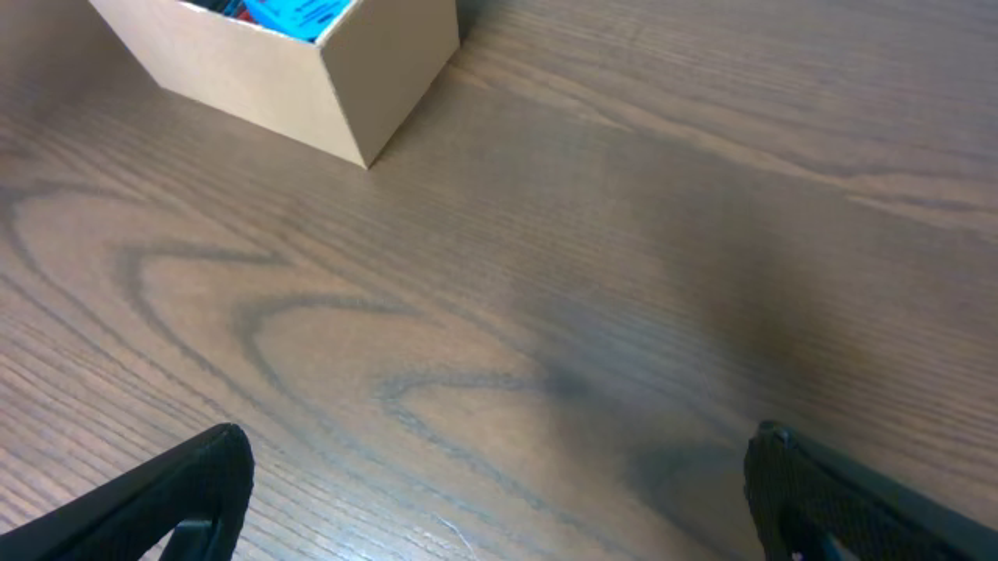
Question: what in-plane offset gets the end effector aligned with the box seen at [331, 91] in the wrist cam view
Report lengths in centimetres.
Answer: Left: 9.1 cm, then up: 5.0 cm

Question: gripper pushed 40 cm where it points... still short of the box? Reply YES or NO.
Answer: NO

